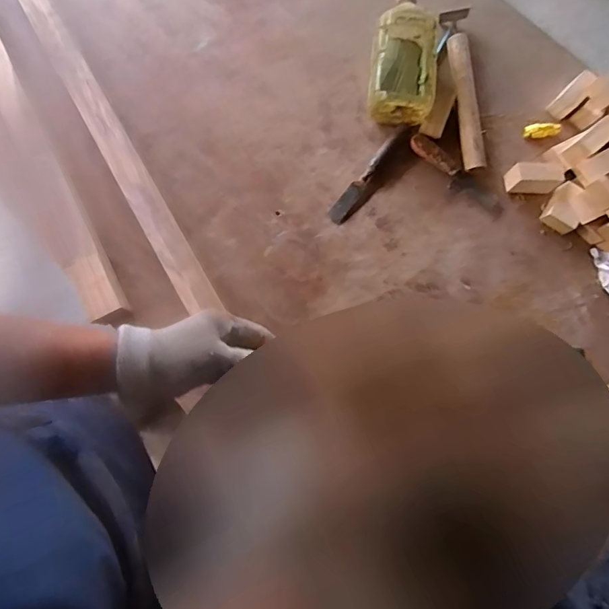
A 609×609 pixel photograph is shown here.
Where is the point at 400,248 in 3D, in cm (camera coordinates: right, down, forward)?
(13.8, -8.6, 66.7)

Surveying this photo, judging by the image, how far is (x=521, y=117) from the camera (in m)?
0.70

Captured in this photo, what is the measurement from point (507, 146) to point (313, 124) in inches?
11.76

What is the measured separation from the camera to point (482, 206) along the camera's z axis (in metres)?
0.68

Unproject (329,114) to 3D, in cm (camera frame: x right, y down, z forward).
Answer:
(3.8, -30.5, 68.7)

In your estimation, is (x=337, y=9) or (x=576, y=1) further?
(x=576, y=1)

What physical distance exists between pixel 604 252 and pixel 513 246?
0.12 metres

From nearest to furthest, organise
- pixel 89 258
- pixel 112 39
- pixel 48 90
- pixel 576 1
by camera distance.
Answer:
pixel 89 258, pixel 48 90, pixel 112 39, pixel 576 1

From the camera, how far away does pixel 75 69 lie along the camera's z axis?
1.971ft

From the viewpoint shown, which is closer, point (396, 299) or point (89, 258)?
point (89, 258)

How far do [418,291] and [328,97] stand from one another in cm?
33.5

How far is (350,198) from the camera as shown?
2.176 ft

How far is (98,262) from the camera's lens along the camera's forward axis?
561mm

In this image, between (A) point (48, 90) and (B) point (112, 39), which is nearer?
(A) point (48, 90)

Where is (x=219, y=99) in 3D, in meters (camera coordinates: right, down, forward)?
(-0.137, -0.329, 0.672)

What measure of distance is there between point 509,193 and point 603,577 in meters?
0.50

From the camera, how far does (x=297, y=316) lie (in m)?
0.63

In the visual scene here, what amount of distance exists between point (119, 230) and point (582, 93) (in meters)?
0.71

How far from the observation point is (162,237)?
1.956ft

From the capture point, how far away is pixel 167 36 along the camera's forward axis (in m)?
0.69

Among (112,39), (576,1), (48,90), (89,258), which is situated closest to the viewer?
(89,258)

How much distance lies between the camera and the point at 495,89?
0.70 m
